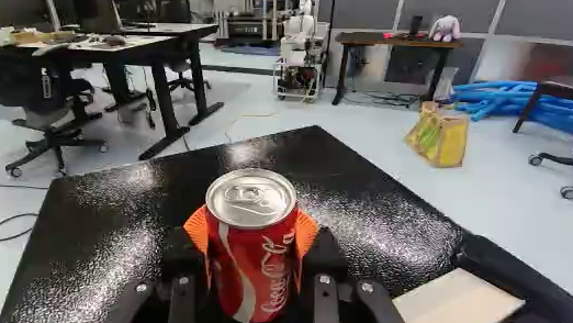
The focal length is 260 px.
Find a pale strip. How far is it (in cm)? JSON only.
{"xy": [457, 313], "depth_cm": 21.7}
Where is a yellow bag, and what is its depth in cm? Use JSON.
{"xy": [440, 137], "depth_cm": 177.1}
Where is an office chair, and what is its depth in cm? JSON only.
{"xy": [2, 69], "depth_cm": 144.4}
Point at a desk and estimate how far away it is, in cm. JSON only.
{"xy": [155, 53], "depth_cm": 152.3}
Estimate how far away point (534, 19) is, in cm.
232.8
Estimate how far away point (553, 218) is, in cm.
139.4
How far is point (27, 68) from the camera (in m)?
1.456
